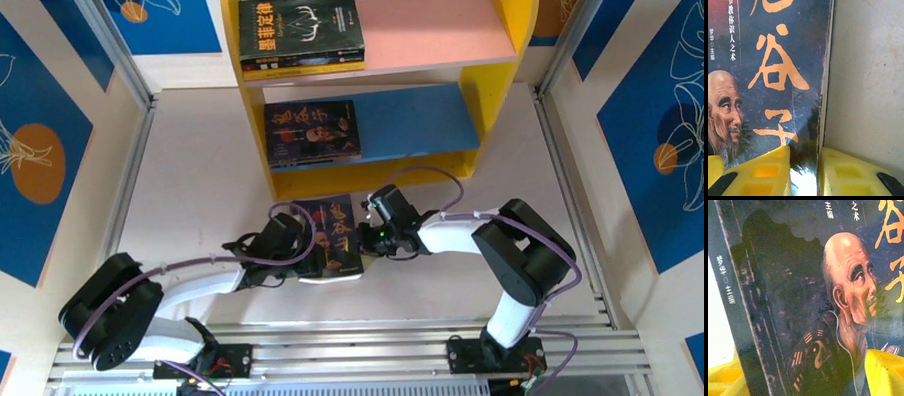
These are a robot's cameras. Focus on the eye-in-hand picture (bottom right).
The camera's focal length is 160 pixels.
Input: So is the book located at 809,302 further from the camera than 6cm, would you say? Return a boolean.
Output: true
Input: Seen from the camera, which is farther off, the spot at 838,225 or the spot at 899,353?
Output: My answer is the spot at 899,353.
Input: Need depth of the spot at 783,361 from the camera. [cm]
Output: The camera is 6.7cm from the spot at 783,361.
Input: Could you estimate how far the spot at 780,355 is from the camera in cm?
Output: 6.7cm from the camera.
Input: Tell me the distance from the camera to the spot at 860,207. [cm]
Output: About 9.0cm from the camera.
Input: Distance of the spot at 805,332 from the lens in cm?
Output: About 7.4cm from the camera.
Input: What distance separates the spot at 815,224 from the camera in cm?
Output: Estimated at 7.7cm.
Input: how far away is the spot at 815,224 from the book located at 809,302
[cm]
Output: It comes to 3.8cm.
